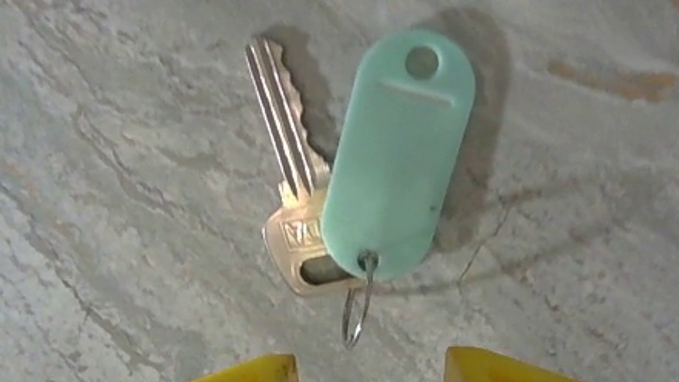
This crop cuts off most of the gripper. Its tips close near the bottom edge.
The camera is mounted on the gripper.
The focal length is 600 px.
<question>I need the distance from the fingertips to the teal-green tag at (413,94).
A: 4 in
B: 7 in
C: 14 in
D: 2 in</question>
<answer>D</answer>
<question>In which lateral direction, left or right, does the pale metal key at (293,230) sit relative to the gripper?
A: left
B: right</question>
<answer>A</answer>
